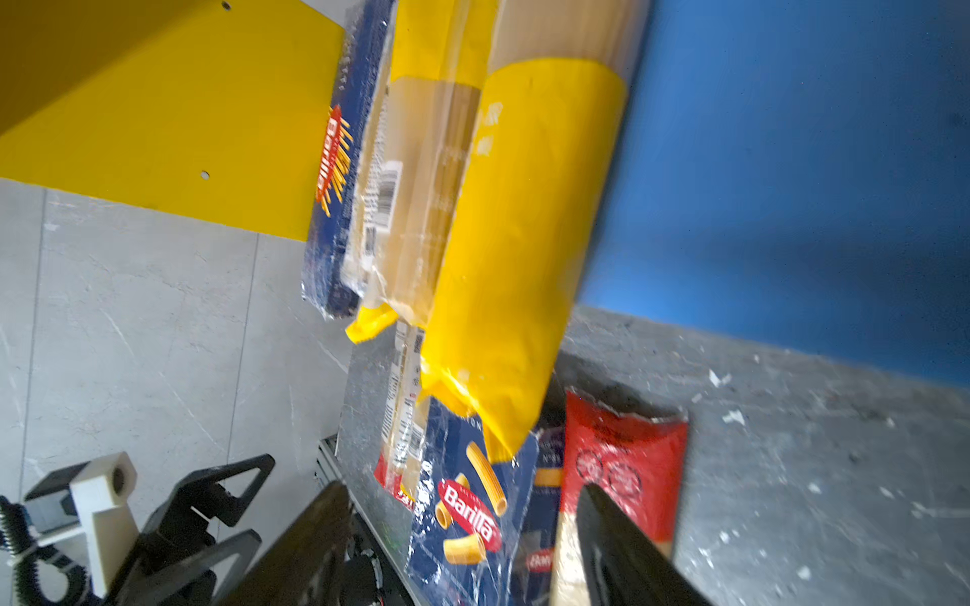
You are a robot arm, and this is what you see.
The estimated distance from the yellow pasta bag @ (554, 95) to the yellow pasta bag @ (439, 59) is 92 mm.
